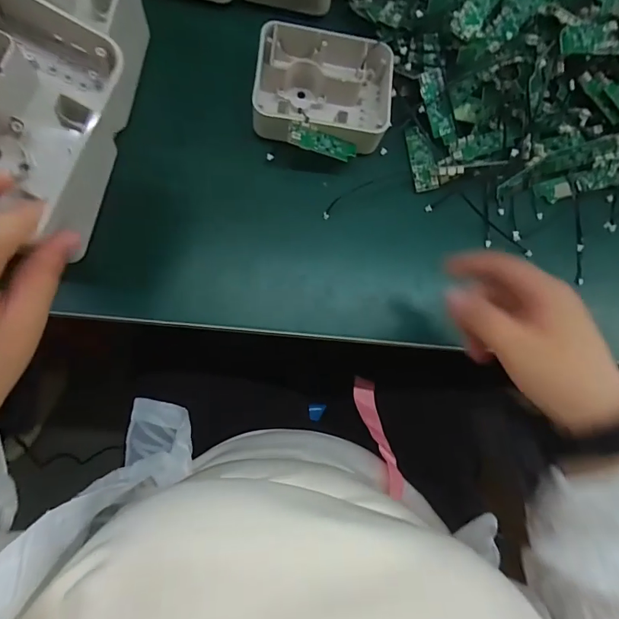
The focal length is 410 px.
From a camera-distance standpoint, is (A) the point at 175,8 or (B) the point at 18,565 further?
(A) the point at 175,8

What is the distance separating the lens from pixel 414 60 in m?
0.421

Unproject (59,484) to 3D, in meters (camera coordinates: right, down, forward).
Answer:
(-0.288, 0.202, 0.477)

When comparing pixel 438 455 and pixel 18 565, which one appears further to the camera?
pixel 438 455

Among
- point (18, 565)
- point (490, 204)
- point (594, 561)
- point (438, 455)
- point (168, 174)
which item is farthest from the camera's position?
point (438, 455)

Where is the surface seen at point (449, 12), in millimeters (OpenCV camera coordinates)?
(132, -281, 392)

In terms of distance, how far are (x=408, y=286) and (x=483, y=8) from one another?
0.266 meters

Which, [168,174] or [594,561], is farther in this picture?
[168,174]

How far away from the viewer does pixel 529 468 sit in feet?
0.949

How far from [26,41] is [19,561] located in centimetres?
29.7

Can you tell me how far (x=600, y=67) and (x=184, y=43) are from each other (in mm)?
411

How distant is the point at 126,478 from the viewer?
0.373 meters

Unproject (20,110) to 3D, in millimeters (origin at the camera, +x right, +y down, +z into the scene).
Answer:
(-171, -118, 245)

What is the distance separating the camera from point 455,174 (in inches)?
15.64

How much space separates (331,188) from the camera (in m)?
0.412

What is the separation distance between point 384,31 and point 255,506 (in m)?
0.462

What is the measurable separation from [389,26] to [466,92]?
0.351ft

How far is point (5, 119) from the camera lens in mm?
239

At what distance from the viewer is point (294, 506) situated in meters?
0.278

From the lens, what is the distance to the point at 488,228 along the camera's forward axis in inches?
16.57

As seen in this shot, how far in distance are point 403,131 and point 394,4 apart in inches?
5.15

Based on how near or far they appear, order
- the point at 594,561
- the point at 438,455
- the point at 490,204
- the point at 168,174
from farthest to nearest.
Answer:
the point at 438,455 > the point at 490,204 > the point at 168,174 > the point at 594,561

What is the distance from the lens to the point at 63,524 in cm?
27.6
